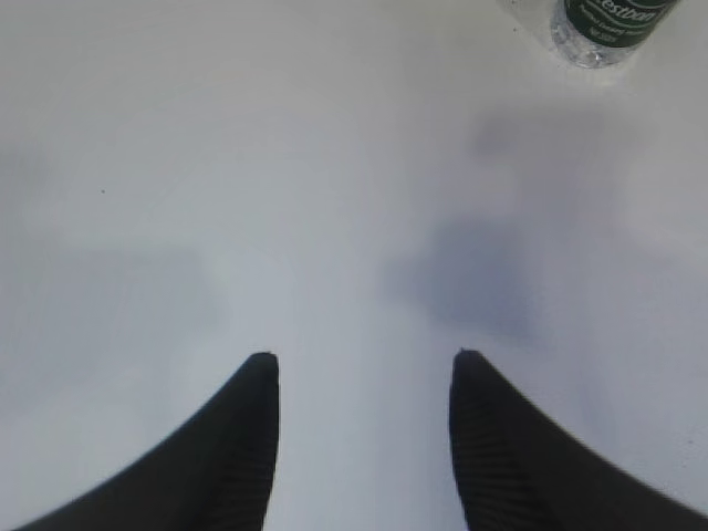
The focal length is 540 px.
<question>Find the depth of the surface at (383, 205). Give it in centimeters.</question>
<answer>32.2 cm</answer>
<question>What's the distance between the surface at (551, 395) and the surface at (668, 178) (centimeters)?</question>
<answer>15.1 cm</answer>
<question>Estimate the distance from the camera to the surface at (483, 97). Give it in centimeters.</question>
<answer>34.2 cm</answer>
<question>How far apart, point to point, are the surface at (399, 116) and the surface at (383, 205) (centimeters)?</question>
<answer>5.9 cm</answer>
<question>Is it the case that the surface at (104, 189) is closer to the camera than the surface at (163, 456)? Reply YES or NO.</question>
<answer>NO</answer>
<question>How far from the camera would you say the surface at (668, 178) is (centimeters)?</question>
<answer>33.2 cm</answer>
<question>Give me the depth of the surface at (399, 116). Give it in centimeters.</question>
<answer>33.7 cm</answer>
